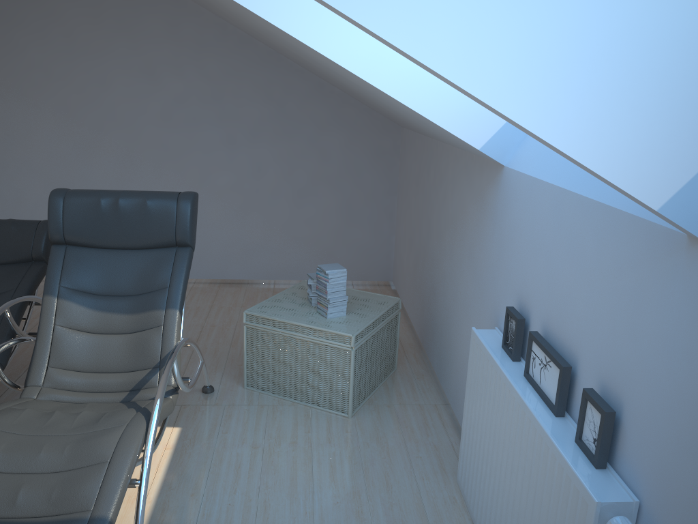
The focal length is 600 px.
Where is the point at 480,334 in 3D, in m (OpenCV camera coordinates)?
(0.58, 0.32, 2.65)

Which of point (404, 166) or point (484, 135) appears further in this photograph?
point (404, 166)

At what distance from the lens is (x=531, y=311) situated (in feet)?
7.71

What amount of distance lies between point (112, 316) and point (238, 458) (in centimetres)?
95

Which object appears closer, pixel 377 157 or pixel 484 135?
pixel 484 135

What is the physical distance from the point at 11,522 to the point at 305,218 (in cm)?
393

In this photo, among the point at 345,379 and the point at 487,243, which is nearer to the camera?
the point at 487,243

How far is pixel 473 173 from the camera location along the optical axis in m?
3.17

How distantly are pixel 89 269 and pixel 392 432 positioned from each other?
1818 mm

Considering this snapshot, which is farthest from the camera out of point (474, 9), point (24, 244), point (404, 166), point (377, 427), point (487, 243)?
point (404, 166)

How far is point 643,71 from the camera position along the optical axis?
4.06 ft

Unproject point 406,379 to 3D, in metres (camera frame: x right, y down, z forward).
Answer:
(0.38, 0.77, 3.96)

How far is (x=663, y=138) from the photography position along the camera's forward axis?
4.20ft

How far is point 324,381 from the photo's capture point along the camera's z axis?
348 centimetres

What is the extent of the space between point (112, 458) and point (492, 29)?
6.09ft

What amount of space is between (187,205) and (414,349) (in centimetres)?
206

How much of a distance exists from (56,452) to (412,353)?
8.67 ft

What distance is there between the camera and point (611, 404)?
1.74 m

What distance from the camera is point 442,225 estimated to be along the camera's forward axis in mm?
3846

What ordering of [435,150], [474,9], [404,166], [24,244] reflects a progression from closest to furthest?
[474,9], [24,244], [435,150], [404,166]

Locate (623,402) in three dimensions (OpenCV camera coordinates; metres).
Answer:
(0.76, 0.39, 1.68)

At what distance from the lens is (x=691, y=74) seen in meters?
1.25

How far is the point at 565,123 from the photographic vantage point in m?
1.26
